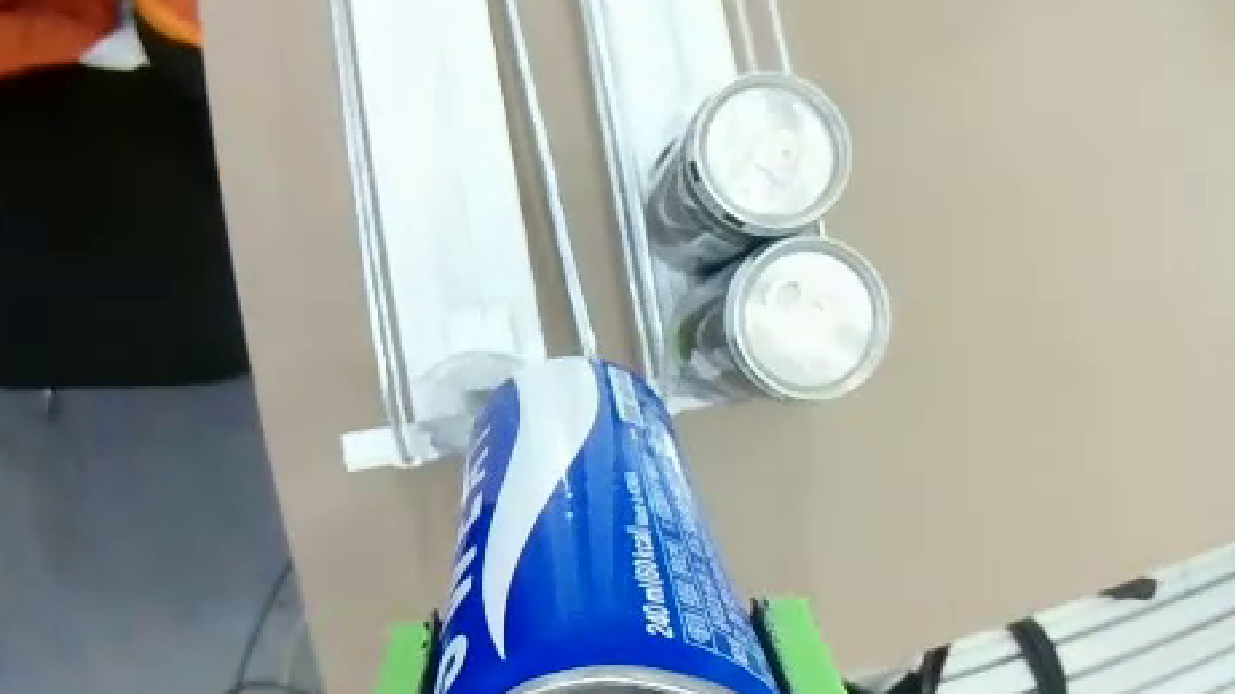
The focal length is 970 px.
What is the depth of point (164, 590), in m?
1.340
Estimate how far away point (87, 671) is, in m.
1.330
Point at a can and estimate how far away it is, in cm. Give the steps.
Location: (756, 170)
Opposite edges: (713, 98), (771, 236)
Apparent size = sqrt((771 - 713)^2 + (236 - 98)^2) = 150 px
True size: about 5.1 cm
Depth = focal length * true size / apparent size = 970 * 5.1 / 150 = 33.0 cm
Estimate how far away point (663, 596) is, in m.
0.129
